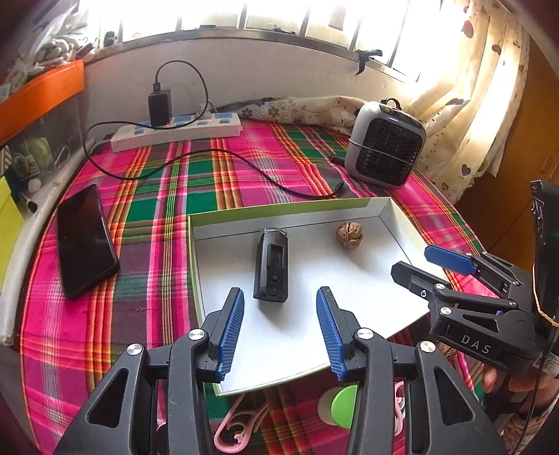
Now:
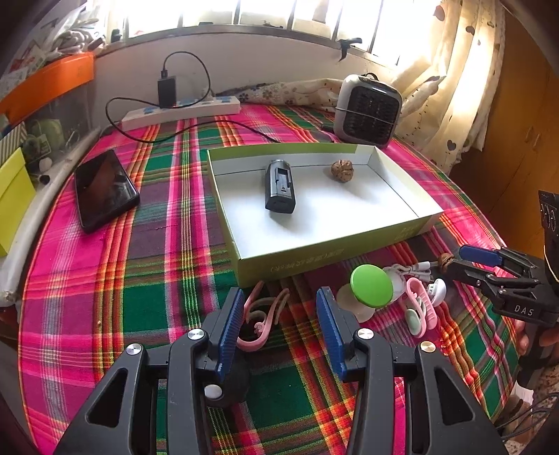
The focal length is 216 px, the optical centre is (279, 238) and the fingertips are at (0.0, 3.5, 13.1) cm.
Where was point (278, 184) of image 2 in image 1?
[269, 271]
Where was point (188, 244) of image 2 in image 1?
[170, 337]
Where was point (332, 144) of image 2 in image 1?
[340, 199]
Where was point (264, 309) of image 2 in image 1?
[245, 420]
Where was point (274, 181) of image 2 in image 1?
[265, 266]
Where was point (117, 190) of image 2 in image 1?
[97, 248]
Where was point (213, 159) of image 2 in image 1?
[196, 225]
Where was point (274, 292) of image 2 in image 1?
[256, 401]
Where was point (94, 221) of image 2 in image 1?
[75, 289]
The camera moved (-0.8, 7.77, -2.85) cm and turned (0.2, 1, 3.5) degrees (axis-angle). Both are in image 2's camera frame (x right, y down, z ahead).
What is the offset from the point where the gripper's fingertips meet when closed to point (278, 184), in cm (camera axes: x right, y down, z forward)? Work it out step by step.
Match in image 1: (269, 271)
Lens distortion: small
Without the rotation = (269, 271) rotated by (-0.2, -1, -3.5) degrees = (267, 272)
Shift in y = 272 - 184 = 88 px
Pixels from centre = 272 - 238 = 34 px
Depth = (focal length * move down - pixels from centre * move ahead) / shift = (216 * 7.77 - 34 * (-2.85)) / 88 = (1678.32 - (-96.9)) / 88 = 1775.22 / 88 = 20.2 cm
Right of the camera = (x - centre x) * depth / focal length = (278 - 279) * 20.2 / 216 = -0.1 cm
Down from the camera = (y - centre y) * depth / focal length = (184 - 238) * 20.2 / 216 = -5.0 cm
From the fingertips = (right, down, depth) - fingertips = (-0.1, -5.0, 20.2) - (0.0, 3.5, 13.1) = (-0.1, -8.5, 7.1) cm
Would the fingertips close on that exact spot? no
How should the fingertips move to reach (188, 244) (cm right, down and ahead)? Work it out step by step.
Match in image 1: (170, 337)
Lens distortion: too large to triangulate
Estimated depth: about 16.7 cm
Right of the camera: about -7.5 cm
Down from the camera: about 0.6 cm
From the fingertips = (right, down, depth) - fingertips = (-7.5, 0.6, 16.7) - (0.0, 3.5, 13.1) = (-7.5, -2.9, 3.6) cm
Would the fingertips close on that exact spot? no
